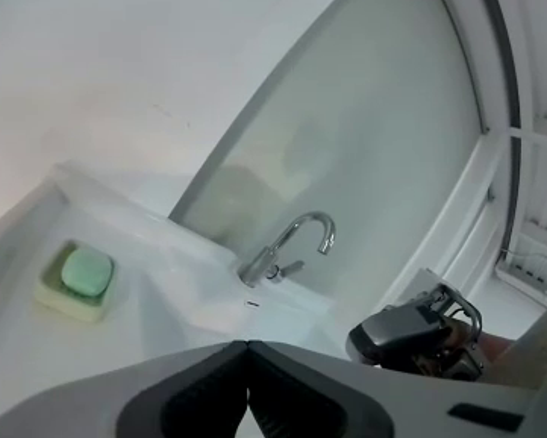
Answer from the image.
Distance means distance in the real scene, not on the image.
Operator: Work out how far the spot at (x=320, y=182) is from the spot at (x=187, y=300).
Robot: 61.0 centimeters.
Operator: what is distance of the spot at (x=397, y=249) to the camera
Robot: 132.1 centimeters.
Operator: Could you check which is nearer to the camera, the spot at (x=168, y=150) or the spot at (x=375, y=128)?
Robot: The spot at (x=168, y=150).
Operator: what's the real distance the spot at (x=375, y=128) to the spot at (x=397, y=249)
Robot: 78.2 centimeters.
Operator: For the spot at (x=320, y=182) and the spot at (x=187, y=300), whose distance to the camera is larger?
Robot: The spot at (x=320, y=182).
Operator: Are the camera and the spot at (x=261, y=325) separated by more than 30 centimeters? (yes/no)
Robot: Yes.
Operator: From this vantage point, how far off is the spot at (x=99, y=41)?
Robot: 28.7 centimeters.
